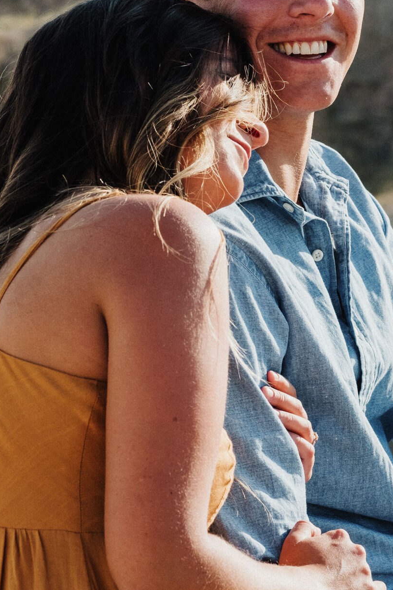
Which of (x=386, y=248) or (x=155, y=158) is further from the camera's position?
(x=386, y=248)

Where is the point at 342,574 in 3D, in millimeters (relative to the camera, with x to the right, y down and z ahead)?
(254, 485, 2150)

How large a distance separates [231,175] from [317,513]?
77 centimetres

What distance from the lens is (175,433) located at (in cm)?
172

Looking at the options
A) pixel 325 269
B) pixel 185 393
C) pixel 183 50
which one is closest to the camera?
pixel 185 393

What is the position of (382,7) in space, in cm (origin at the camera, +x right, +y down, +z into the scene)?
(418, -643, 2678)

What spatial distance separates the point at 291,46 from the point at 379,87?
75.0ft

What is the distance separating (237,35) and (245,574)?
1070 millimetres

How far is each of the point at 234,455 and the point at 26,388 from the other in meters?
0.53

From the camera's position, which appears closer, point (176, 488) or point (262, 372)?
point (176, 488)

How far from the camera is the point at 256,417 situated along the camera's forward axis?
2.25 meters

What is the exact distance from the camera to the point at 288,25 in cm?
283

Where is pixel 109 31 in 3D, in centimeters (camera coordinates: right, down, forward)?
(-15, -46, 210)

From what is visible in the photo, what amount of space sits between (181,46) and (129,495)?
831mm

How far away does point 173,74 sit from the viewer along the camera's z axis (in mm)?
2093

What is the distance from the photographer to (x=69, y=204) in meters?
1.86

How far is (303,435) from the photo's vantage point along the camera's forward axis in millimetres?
2339

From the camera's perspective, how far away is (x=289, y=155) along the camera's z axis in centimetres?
287

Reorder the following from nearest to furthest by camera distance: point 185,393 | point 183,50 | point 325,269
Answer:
point 185,393 → point 183,50 → point 325,269

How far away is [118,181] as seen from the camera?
2.03 m

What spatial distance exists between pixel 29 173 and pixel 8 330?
35 centimetres

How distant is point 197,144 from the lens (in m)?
2.08

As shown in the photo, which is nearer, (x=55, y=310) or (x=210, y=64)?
(x=55, y=310)
